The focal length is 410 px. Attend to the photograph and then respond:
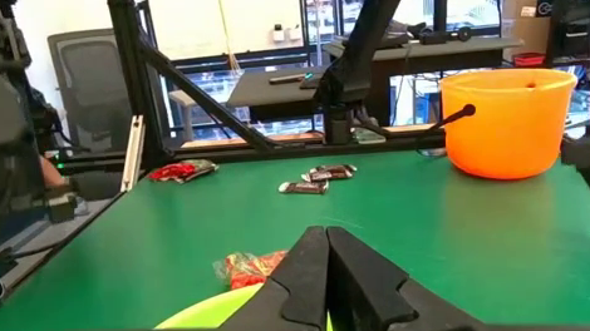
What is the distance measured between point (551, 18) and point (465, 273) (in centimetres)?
242.9

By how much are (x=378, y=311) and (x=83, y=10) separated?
11.394 ft

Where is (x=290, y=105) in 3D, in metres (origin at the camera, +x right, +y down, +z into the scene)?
(-0.011, -0.154, 1.060)

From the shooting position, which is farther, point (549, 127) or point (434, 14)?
point (434, 14)

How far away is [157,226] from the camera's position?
54.5cm

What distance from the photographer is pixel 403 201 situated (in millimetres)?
543

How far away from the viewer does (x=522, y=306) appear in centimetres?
33.4

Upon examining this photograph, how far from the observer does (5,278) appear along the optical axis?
1.486 ft

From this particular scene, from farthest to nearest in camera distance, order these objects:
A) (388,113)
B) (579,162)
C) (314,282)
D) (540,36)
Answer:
1. (540,36)
2. (388,113)
3. (579,162)
4. (314,282)

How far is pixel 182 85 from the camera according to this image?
0.736 meters

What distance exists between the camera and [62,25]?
2.977 metres

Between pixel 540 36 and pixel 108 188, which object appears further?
pixel 540 36

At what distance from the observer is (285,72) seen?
4.641ft

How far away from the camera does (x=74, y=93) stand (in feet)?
9.777

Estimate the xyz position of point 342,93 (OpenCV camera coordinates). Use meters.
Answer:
(0.082, -0.125, 0.715)

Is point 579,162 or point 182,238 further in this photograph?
point 182,238

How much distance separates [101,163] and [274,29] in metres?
2.633

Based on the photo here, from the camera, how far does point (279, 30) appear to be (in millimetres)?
3201

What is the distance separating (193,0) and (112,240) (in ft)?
9.808

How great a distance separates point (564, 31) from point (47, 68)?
3371 millimetres

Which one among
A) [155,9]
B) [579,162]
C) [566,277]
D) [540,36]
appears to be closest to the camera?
[579,162]

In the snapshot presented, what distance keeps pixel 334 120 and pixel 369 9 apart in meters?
0.220

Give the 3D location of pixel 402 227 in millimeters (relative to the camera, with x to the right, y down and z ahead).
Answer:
(126, 73, 478)
